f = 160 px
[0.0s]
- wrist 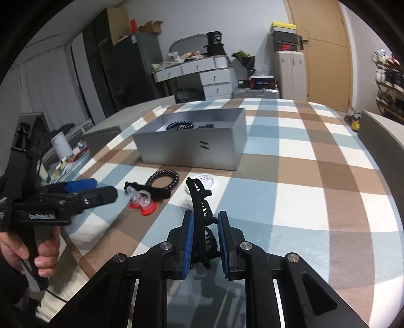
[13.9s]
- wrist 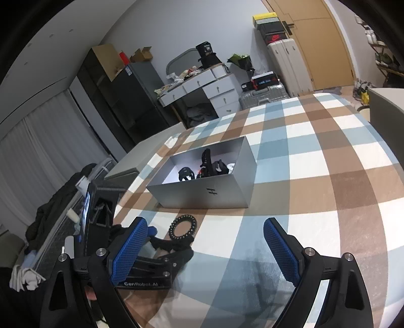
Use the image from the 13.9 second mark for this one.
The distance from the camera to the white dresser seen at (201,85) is 1.54 metres.
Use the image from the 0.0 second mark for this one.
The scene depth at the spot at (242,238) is 0.08 metres.
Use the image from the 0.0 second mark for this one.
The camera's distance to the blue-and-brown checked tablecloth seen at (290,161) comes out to 0.21 metres.
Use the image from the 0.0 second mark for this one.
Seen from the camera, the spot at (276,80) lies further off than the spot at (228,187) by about 1.26 metres.
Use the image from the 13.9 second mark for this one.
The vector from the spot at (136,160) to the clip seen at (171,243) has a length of 0.49 metres.
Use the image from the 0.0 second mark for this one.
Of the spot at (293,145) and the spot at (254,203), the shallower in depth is the spot at (254,203).
